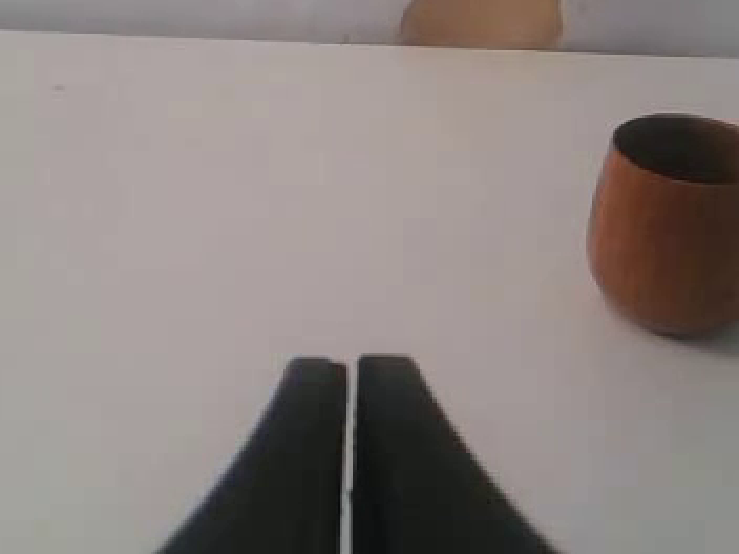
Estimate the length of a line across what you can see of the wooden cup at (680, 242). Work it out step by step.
Real size ≈ 9.6 cm
Edges: (667, 334), (698, 118)
Apparent size = √((698 − 667)² + (334 − 118)²) = 218 px
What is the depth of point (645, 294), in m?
0.430
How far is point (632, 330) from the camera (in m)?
0.447
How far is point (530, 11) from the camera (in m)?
0.728
